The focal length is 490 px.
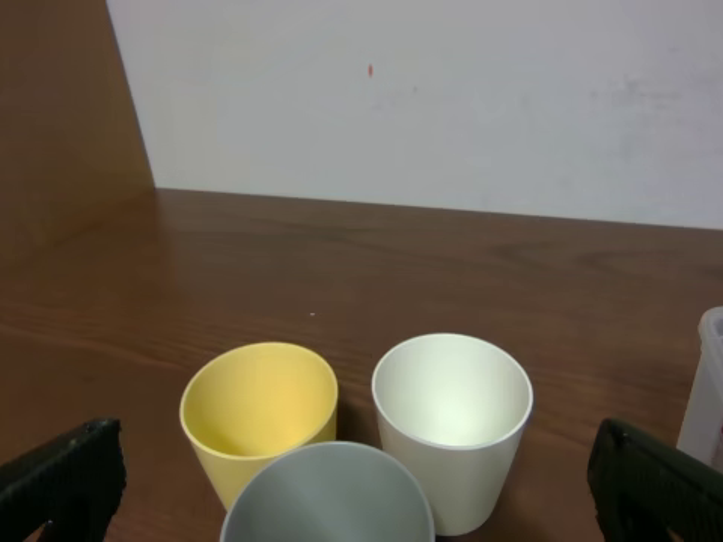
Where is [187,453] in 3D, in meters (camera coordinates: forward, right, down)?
(0.311, -0.112, 0.118)

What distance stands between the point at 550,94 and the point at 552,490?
1.308ft

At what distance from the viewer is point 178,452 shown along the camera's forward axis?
31.3 centimetres

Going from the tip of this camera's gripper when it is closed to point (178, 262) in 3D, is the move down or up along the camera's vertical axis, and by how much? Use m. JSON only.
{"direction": "up", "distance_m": 0.043}

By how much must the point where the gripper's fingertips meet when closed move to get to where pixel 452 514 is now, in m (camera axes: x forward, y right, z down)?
(0.150, 0.049, 0.088)

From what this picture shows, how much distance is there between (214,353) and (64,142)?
1.337 feet

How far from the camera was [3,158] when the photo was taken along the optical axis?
542 millimetres

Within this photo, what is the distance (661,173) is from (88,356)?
0.58 metres

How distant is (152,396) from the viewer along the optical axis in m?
0.36

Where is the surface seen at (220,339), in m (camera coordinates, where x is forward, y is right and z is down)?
(0.414, -0.120, 0.058)

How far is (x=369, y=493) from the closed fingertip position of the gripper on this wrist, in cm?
14.0

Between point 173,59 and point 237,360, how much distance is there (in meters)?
0.53

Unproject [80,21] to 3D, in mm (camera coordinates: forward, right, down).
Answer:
(617, -362, -322)

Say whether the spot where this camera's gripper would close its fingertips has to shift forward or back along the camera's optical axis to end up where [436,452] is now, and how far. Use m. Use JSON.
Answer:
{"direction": "forward", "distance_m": 0.121}

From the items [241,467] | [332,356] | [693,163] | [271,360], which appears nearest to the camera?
[241,467]

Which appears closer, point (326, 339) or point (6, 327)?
point (326, 339)

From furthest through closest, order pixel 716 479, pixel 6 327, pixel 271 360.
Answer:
pixel 6 327 > pixel 271 360 > pixel 716 479

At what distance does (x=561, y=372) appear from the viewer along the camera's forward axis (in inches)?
14.21

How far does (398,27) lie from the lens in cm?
53.6

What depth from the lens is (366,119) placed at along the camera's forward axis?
0.60m

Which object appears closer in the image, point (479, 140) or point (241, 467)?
point (241, 467)

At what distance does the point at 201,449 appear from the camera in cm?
21.3

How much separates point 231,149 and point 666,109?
525 mm

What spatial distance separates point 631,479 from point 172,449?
0.30 meters

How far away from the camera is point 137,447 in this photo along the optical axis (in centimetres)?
31.6

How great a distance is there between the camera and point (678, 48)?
461mm

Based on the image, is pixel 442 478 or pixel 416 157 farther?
pixel 416 157
